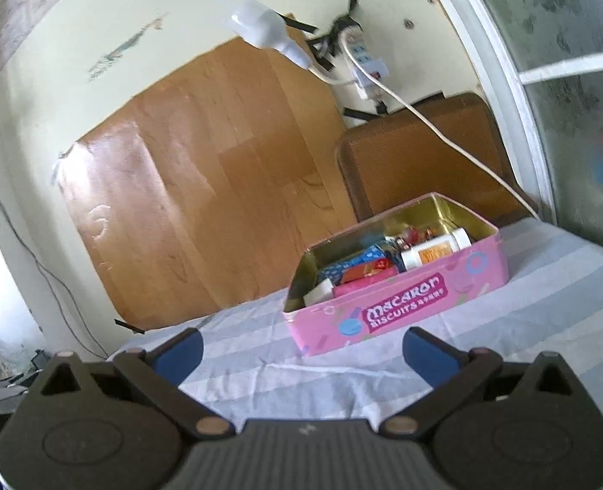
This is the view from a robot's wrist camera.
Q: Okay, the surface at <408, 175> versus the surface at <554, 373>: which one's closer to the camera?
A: The surface at <554, 373>
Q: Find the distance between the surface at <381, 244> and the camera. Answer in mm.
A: Approximately 586 mm
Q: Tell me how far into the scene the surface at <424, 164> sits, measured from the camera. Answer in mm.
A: Approximately 588 mm
